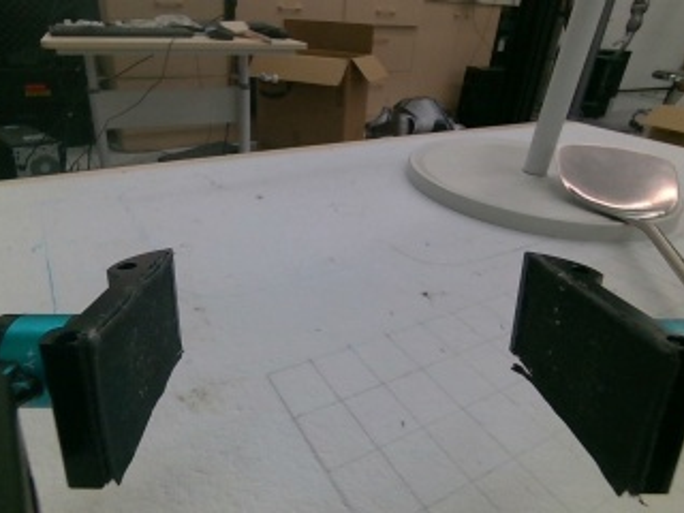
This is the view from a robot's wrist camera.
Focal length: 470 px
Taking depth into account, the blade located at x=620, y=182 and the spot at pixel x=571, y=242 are 0.08 meters apart.
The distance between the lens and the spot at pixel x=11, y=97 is 2.07 meters.
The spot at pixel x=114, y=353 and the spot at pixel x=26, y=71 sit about 2.61 meters from each other.
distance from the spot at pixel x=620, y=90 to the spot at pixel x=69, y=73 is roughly 3.77 meters
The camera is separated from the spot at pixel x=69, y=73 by 2.10 meters.
